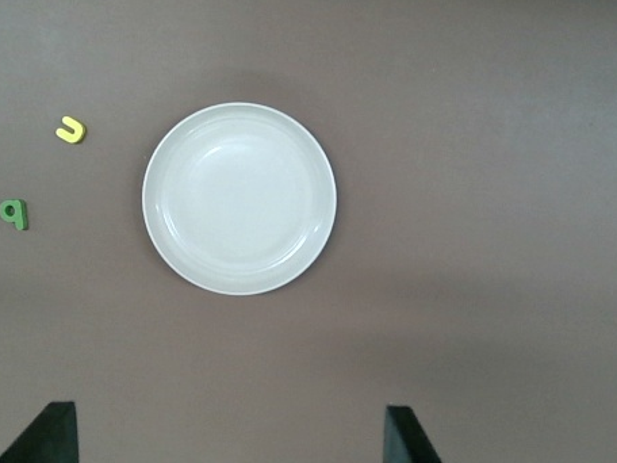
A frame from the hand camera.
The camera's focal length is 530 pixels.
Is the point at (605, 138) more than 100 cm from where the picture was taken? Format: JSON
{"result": false}
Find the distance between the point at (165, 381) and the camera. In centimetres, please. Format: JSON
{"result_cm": 58.4}
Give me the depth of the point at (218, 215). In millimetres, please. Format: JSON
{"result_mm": 553}
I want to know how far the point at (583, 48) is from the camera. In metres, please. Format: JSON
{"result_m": 0.563}
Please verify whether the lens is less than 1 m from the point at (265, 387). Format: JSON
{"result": true}
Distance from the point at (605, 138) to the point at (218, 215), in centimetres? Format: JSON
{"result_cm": 42.3}
